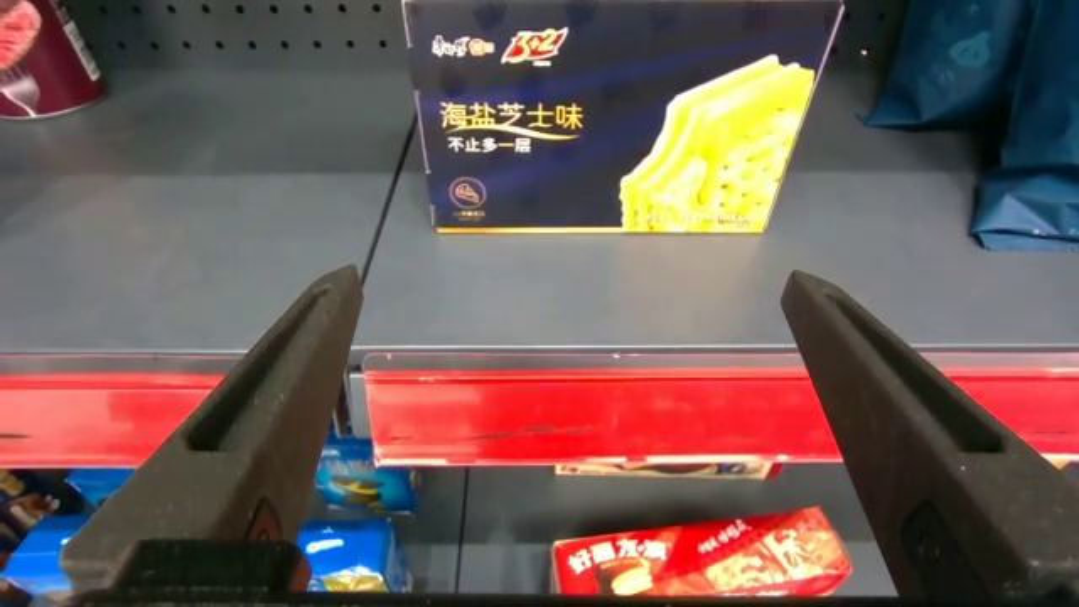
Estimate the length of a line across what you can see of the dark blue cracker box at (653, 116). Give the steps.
True size ≈ 16.8 cm
Endpoints: (418, 116), (803, 116)
Apparent size = 803 - 418 = 385 px
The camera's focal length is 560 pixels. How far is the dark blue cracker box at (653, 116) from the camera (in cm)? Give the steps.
Distance = focal length * true size / apparent size = 560 * 16.8 / 385 = 24.4 cm
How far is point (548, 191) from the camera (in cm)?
26.9
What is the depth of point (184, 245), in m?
0.269
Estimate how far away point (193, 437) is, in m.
0.076
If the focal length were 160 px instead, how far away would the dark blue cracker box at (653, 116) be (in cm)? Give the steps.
Distance = focal length * true size / apparent size = 160 * 16.8 / 385 = 7.0 cm
